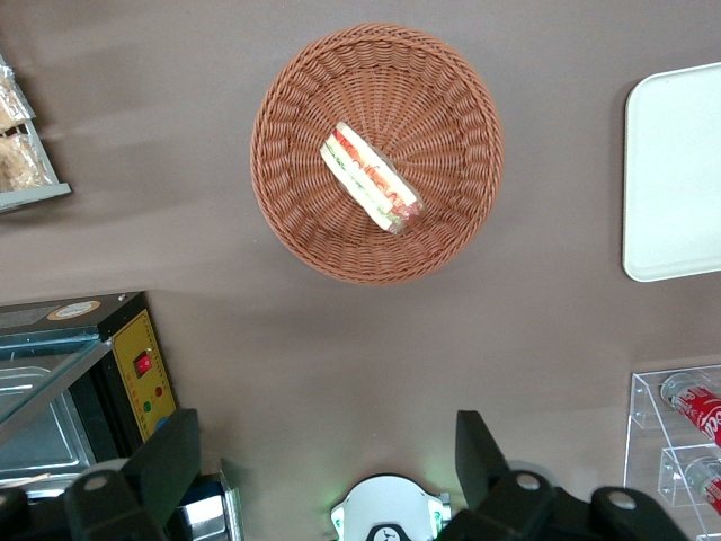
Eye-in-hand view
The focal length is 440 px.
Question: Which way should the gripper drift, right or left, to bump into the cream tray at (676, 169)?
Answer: right

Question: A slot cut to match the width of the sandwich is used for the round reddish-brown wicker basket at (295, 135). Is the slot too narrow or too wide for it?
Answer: too narrow

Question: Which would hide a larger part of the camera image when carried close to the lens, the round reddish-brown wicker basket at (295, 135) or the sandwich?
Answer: the round reddish-brown wicker basket

